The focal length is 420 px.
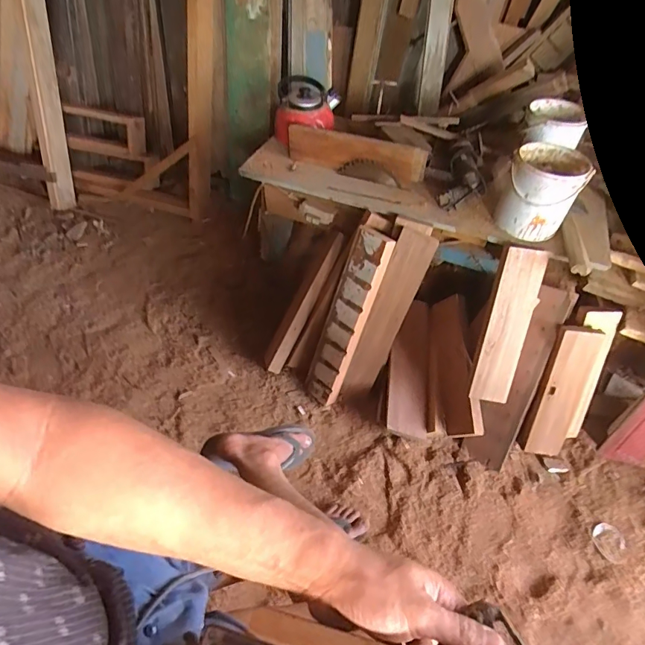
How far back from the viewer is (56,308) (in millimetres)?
1688

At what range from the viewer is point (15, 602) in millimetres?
280

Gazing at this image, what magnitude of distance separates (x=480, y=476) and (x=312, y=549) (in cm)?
111.0

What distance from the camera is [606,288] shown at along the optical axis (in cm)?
120.7

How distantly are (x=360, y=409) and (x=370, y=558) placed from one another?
1.094 metres

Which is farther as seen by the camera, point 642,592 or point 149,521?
point 642,592

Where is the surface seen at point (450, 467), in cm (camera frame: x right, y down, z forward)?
(38.7, 43.9, 128.1)

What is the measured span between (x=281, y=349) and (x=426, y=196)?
0.659 meters

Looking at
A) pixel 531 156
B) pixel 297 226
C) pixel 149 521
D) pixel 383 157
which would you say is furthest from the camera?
pixel 297 226

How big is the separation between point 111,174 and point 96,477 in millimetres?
1925

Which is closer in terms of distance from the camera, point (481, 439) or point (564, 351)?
point (564, 351)

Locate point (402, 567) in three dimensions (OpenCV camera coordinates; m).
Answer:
(0.059, 0.179, 0.310)

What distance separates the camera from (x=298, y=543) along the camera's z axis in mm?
314

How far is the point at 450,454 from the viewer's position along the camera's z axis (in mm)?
1296

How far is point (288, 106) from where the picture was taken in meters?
1.357

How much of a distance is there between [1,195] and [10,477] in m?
2.466

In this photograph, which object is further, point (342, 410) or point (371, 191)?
point (342, 410)

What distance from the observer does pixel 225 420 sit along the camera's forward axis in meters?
1.362

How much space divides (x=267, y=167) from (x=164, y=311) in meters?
0.667

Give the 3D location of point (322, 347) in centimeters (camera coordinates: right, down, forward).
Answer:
(-0.1, 7.9, 134.6)

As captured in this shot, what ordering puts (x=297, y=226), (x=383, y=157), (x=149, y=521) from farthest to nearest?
(x=297, y=226)
(x=383, y=157)
(x=149, y=521)

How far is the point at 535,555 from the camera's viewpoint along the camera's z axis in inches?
46.45

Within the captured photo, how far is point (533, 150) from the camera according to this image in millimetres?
1112
